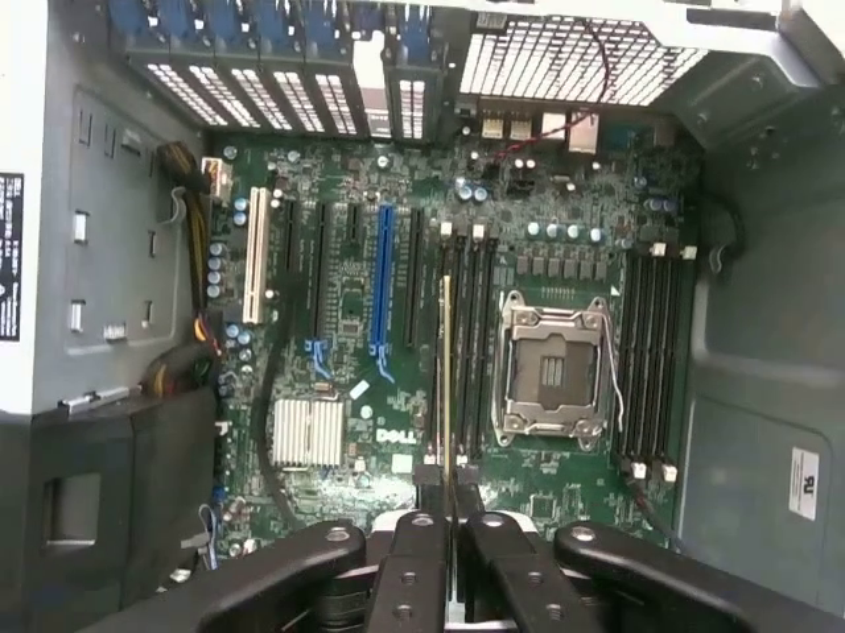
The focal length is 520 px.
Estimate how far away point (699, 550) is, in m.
0.330
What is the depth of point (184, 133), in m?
0.313
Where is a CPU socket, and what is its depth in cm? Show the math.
Position in the image: (547, 365)
Edges: (548, 435), (554, 309)
Span in the image = sqrt((554 - 548)^2 + (435 - 309)^2) = 126 px
True span ≈ 8.4 cm
Distance = focal length * true span / span in the image = 520 * 8.4 / 126 = 34.7 cm
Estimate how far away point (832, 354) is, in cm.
23.4
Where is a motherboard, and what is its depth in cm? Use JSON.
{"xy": [489, 297], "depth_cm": 34.6}
